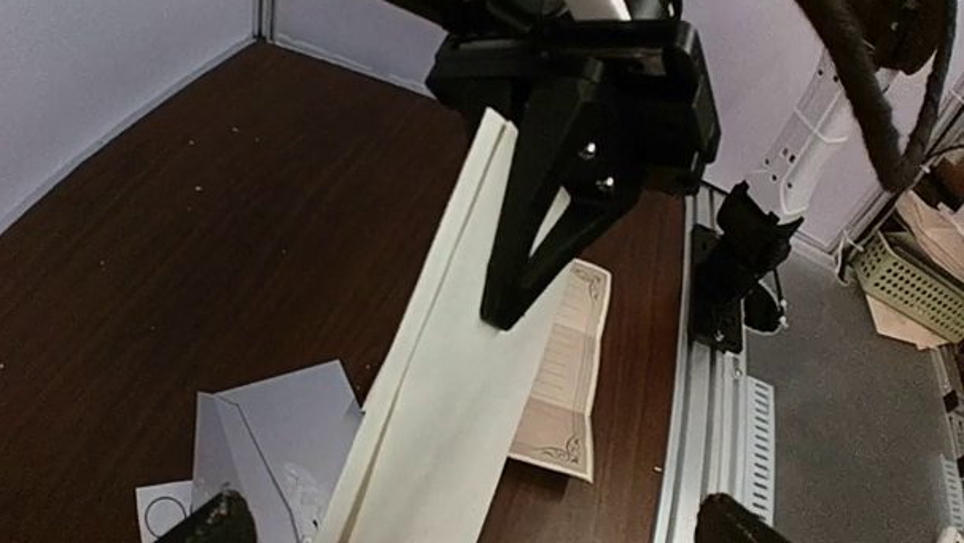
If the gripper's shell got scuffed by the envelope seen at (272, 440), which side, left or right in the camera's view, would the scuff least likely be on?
right
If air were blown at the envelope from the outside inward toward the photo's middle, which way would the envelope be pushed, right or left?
right
